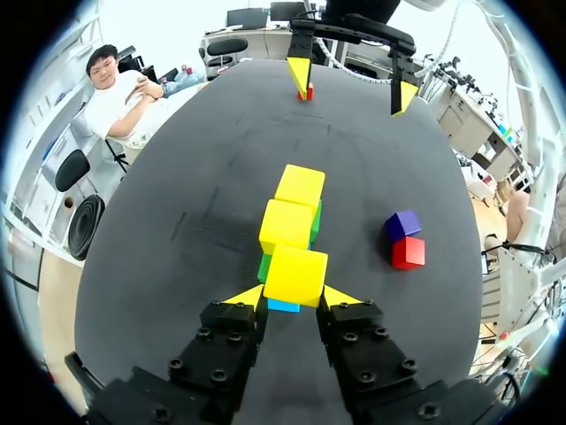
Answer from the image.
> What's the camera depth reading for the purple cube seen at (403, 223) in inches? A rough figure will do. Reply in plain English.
Depth: 7 inches.
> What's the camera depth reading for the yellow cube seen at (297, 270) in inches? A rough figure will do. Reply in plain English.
Depth: 4 inches.
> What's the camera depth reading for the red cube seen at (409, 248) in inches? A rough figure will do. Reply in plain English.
Depth: 7 inches.
